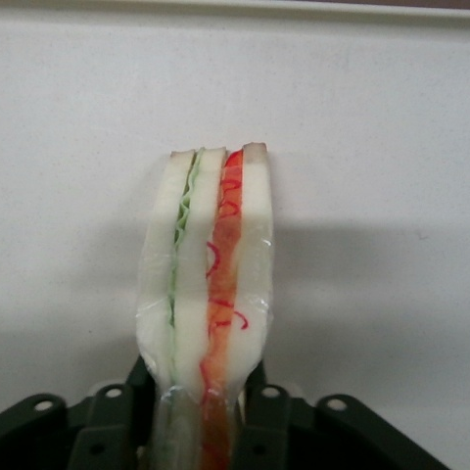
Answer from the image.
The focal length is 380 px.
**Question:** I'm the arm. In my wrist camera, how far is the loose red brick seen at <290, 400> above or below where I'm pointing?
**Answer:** I'd need a view that shows the loose red brick, and this one doesn't.

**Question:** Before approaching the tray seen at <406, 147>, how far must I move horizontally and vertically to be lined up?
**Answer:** Correction is 0.101 metres right and 0.093 metres up.

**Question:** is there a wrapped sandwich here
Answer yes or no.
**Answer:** Yes

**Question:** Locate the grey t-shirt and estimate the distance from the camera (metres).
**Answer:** There isn't a grey t-shirt in this view.

